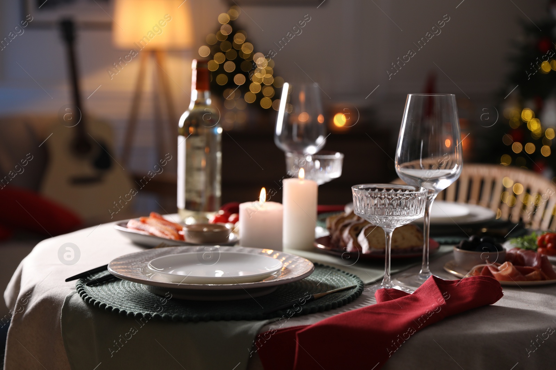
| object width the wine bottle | 0.08 metres |
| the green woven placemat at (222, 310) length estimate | 0.37 metres |
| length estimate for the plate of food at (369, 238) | 0.20 metres |
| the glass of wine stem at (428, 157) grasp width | 0.10 metres |
